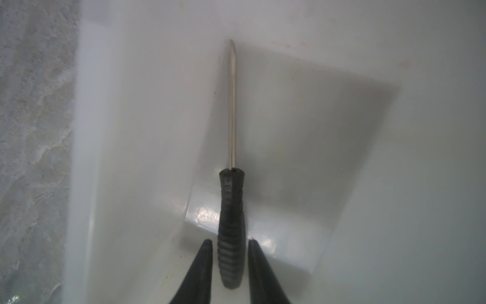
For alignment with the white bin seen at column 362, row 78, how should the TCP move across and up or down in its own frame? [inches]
right: 2.7 inches / up: 3.1 inches
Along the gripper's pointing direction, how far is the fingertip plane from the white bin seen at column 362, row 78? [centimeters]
approx. 3.8 centimeters
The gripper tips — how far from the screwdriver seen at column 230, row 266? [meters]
approx. 0.012 meters
